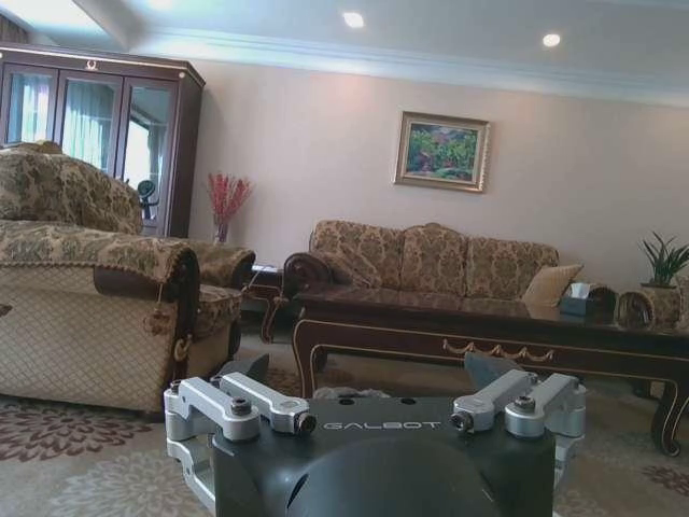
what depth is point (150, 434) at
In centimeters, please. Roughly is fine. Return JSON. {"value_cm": 144}
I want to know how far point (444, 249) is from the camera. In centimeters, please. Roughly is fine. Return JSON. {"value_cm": 347}
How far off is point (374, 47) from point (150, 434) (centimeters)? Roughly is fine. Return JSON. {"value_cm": 346}
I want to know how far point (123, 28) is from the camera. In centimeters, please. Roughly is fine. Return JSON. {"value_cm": 358}
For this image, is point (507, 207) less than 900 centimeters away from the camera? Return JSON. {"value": true}
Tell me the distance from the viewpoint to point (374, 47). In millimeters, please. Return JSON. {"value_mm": 3676}
